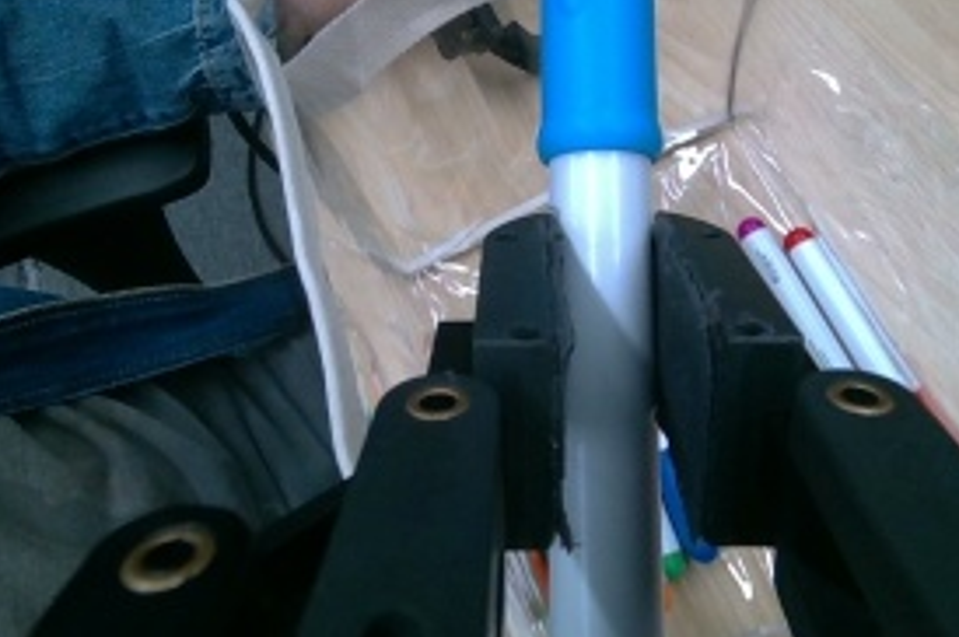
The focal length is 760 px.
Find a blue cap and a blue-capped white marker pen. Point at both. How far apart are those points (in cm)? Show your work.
Blue cap: pixel (596, 43), depth ~ 11.5 cm
Blue-capped white marker pen: pixel (596, 117), depth ~ 11.2 cm
Gap across the image ~ 1.2 cm
Depth gap = 11.5 - 11.2 = 0.3 cm
Straight-line distance = sqrt(gap across the image**2 + depth gap**2) = sqrt(1.2**2 + 0.3**2) = 1.2 cm
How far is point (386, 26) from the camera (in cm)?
26.5
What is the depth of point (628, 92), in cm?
11.4
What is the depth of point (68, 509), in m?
0.315
